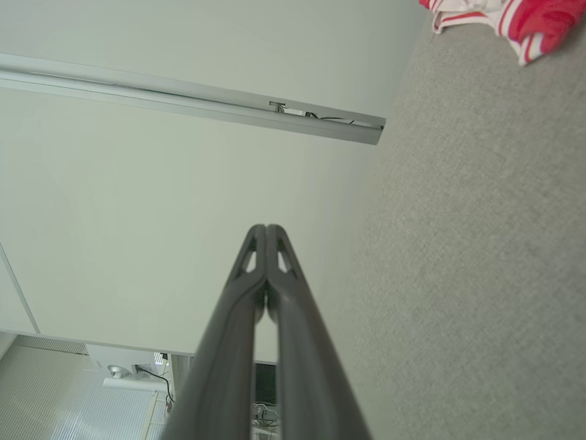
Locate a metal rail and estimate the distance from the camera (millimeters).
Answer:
(137, 98), 619 millimeters

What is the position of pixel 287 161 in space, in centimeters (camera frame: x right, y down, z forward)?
(-1.4, -14.3, 72.4)

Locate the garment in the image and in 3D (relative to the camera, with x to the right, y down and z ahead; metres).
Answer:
(522, 18), at (0.131, -0.115, 0.173)

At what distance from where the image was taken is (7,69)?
56.9 cm

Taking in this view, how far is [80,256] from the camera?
2.889 feet

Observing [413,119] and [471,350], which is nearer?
[471,350]

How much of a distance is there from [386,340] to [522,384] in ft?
0.455

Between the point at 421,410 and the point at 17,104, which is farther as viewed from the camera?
the point at 17,104

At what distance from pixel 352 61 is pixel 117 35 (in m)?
0.466

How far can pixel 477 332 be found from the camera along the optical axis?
0.627 ft

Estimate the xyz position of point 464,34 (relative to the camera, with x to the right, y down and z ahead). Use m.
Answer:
(0.139, -0.150, 0.246)

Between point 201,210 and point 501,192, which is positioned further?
point 201,210

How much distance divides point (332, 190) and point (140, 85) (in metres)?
0.502

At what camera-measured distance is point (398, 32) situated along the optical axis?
1.883 ft

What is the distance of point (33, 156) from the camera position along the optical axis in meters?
0.684

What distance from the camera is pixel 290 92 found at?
63.3 cm

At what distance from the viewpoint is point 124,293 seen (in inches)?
38.81

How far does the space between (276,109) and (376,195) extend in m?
0.381

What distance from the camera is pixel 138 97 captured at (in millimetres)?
617
